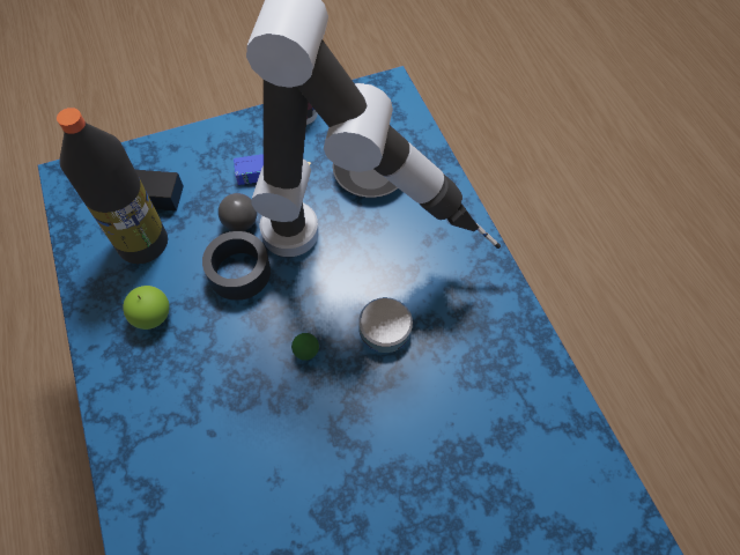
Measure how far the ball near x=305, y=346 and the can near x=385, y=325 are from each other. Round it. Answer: 5 inches
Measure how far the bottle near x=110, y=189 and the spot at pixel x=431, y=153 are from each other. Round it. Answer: 23 inches
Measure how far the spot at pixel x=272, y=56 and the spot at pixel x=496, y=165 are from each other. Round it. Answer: 57 inches
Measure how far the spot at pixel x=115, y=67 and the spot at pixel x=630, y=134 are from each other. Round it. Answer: 72 inches
